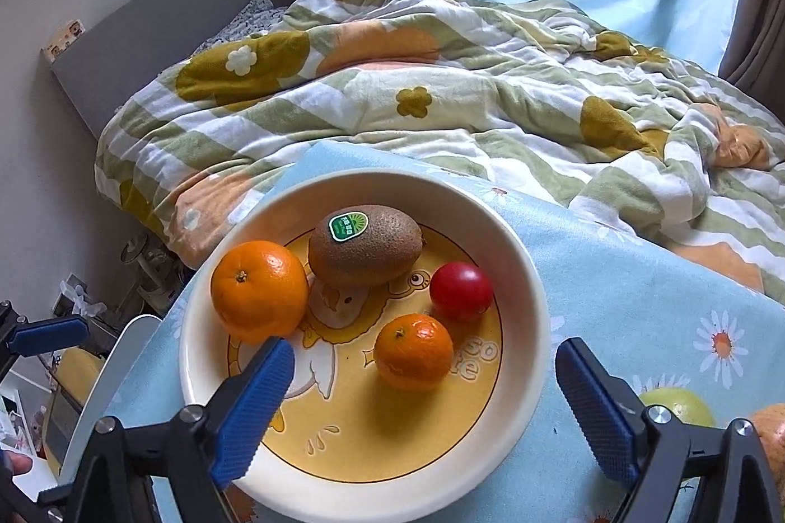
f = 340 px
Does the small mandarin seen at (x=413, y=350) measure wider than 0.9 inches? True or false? True
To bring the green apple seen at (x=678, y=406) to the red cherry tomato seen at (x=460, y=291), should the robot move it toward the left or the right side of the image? Left
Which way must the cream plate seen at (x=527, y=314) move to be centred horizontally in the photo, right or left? Left
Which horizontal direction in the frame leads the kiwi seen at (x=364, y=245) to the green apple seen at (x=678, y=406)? Right
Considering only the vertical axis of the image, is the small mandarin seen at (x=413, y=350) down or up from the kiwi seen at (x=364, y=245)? Down
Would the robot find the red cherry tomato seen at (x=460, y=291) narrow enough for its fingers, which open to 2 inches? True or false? True
